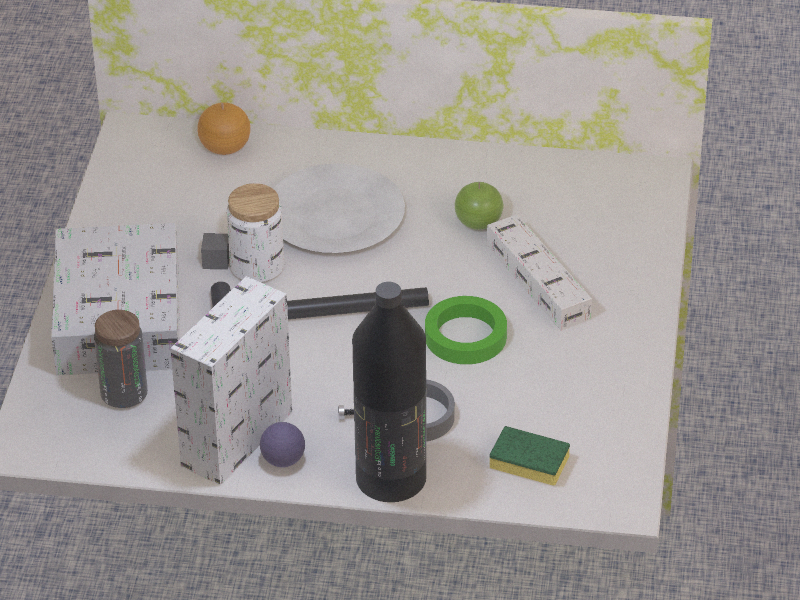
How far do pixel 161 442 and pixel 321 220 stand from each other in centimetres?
47.0

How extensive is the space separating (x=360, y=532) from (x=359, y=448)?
1012mm

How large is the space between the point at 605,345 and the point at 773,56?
182.6 cm

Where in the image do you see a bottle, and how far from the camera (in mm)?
(389, 399), 3191 mm

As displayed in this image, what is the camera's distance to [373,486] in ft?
10.820

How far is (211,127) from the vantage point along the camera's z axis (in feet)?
12.392

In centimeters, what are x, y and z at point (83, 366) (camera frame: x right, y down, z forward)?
(-41.0, 8.6, 347.5)

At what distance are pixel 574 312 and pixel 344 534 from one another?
2.883 ft

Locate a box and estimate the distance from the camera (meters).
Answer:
[539,272], 3.569 meters

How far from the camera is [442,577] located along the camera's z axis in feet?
13.772

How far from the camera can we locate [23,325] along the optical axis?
4643 mm

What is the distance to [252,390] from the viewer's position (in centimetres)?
331.1

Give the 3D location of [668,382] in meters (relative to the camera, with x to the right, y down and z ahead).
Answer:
(0.347, 0.106, 3.465)

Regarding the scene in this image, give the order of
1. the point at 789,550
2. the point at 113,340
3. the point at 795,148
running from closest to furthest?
the point at 113,340
the point at 789,550
the point at 795,148

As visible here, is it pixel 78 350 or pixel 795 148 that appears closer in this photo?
pixel 78 350

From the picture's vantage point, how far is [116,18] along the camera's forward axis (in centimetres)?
378.4

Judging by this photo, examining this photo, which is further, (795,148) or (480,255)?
(795,148)

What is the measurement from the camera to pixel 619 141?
380.5cm

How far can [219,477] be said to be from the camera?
3.322 m
